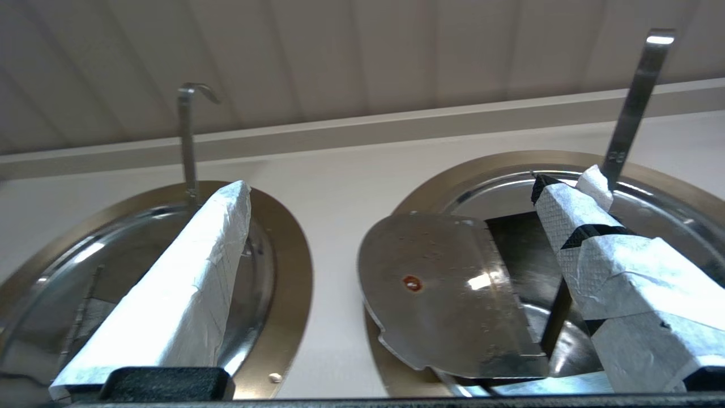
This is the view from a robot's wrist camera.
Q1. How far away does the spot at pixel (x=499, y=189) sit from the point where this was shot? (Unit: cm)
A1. ~33.5 centimetres

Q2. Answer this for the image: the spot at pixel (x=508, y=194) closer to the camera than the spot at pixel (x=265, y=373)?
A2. no

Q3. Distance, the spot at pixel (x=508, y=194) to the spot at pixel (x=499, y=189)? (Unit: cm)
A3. ~1.0 centimetres

